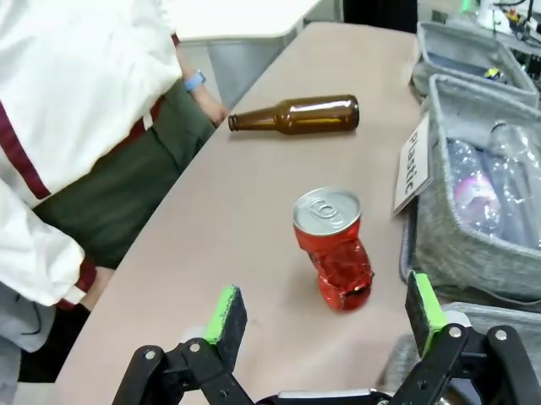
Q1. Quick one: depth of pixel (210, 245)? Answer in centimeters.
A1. About 35.3 cm.

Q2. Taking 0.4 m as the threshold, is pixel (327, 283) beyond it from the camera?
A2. No.

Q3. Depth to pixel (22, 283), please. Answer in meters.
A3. About 0.276 m.

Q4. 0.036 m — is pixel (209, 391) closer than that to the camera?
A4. No.

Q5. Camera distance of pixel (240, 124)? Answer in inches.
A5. About 17.7 in.

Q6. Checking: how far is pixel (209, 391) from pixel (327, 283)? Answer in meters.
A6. About 0.187 m.

